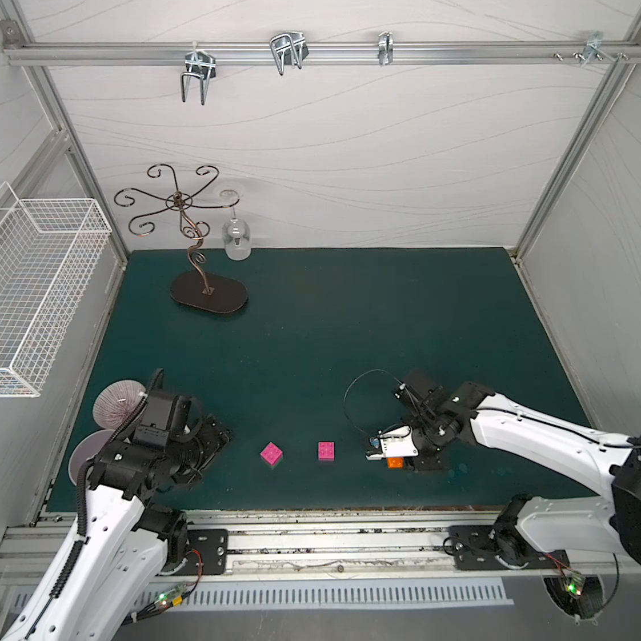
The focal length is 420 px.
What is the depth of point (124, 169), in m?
1.051
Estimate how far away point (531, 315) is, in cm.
111.1
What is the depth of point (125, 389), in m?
0.923
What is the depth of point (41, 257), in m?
0.782
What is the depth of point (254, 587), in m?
0.719
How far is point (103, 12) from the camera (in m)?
0.781
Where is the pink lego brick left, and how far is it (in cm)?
(272, 454), 82.8 cm
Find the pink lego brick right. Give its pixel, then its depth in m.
(325, 450), 0.851 m
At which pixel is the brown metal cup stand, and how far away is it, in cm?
(199, 290), 111.6 cm
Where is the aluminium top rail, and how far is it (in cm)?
(14, 53), 78.8 cm
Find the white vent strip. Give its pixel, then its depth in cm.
(195, 595), 71.2 cm
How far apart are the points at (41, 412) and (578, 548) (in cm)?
98.5
